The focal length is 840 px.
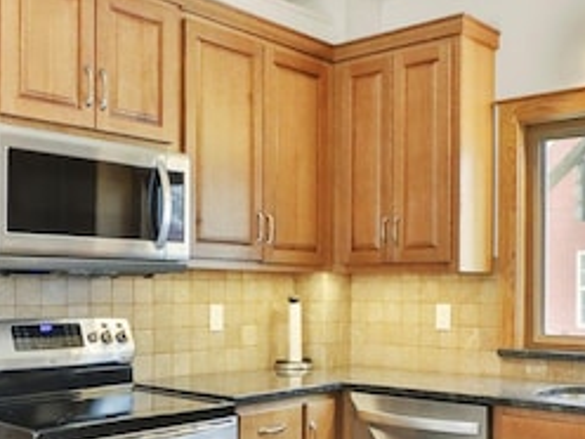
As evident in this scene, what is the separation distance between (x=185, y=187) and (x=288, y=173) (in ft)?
2.30

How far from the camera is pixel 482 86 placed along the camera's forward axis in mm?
3493

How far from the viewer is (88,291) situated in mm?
3069

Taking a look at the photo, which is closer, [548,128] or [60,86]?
[60,86]

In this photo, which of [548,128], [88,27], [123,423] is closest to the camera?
[123,423]

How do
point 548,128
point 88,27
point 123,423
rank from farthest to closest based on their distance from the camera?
1. point 548,128
2. point 88,27
3. point 123,423

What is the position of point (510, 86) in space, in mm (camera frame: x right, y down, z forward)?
(892, -536, 3528)

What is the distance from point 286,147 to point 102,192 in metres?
1.03

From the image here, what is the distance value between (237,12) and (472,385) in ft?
5.48

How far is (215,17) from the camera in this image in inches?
128

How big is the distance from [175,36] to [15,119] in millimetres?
750

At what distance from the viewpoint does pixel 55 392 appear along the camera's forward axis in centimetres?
279

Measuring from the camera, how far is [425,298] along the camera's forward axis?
373 centimetres

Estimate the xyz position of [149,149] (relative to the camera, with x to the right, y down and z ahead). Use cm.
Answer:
(-48, -23, 288)

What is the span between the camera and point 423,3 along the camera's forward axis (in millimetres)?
3916

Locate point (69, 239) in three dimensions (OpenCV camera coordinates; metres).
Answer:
(-0.68, 0.07, 2.58)

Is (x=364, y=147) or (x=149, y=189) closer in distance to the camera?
(x=149, y=189)

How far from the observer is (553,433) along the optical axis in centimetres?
268

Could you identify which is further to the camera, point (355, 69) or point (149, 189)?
point (355, 69)

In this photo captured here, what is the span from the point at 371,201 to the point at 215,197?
72 centimetres

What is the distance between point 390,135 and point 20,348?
1720mm

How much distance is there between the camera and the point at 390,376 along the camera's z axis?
342 cm

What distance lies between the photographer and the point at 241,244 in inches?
130
